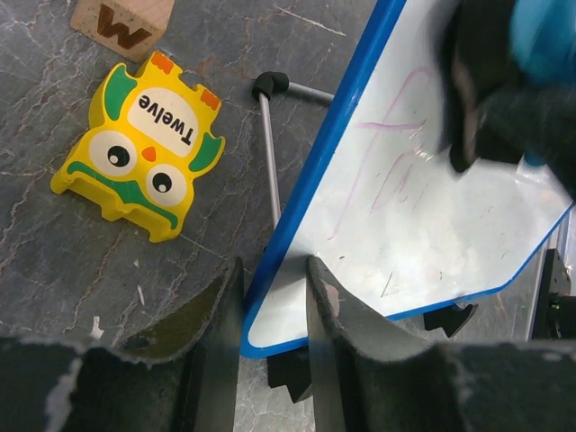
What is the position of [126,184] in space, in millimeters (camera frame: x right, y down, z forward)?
(-60, -11, 143)

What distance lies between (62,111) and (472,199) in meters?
0.184

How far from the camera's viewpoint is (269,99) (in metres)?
0.221

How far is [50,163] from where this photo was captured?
143mm

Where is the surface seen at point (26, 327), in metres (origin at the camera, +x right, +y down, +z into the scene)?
(-0.090, 0.038, 0.130)

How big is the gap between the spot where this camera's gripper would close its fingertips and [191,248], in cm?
4.7

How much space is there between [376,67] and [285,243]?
6.1 centimetres

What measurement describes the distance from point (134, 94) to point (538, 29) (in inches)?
5.31

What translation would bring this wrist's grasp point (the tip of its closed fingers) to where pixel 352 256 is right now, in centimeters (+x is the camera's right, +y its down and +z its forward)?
(3.1, -0.3, 0.9)

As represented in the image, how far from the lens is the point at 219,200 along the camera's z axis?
19.0 cm

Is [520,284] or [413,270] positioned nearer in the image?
[413,270]

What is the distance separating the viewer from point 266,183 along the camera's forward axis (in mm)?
213

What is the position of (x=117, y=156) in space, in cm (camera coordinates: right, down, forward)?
(-6.3, -2.2, 14.2)

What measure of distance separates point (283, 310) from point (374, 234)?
0.047 metres

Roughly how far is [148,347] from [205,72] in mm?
162

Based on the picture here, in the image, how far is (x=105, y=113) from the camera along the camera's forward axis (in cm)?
14.2

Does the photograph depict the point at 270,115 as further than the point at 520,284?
No

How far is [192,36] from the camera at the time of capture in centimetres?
19.4

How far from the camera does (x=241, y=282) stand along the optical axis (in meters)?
0.125

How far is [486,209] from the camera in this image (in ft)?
0.664

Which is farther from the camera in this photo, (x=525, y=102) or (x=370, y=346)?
(x=525, y=102)

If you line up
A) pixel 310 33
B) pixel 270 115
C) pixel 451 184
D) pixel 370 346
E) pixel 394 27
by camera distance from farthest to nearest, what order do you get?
pixel 310 33 > pixel 270 115 > pixel 451 184 > pixel 394 27 > pixel 370 346

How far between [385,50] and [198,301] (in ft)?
0.276

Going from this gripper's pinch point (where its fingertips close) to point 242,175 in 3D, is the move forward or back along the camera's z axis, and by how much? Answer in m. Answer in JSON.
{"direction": "forward", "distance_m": 0.053}

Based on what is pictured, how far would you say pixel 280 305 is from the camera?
15.0 centimetres

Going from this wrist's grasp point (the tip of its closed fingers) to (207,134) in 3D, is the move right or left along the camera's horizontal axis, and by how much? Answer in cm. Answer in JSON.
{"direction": "left", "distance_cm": 3.0}

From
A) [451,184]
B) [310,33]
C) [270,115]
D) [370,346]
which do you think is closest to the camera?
[370,346]
